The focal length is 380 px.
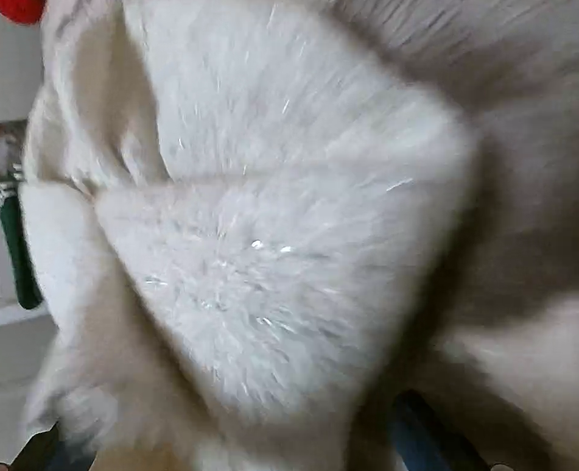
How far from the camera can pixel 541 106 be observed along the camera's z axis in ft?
0.227

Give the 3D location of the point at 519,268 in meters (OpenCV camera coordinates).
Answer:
(0.055, 0.006, 0.078)

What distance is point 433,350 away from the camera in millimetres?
95

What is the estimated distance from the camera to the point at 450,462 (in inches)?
2.66

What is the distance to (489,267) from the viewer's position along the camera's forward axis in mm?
83

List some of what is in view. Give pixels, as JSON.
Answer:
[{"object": "white garment", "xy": [250, 240]}]

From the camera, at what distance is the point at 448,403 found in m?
0.091

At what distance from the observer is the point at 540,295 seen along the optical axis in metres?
0.074

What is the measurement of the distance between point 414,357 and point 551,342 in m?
0.040

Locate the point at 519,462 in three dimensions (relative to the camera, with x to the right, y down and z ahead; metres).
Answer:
(0.063, 0.056, 0.073)

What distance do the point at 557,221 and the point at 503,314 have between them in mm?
26

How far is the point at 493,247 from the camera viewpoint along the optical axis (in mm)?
82

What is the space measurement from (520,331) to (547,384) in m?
0.015

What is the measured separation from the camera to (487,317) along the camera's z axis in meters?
0.084

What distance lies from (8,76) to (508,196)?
155.9cm
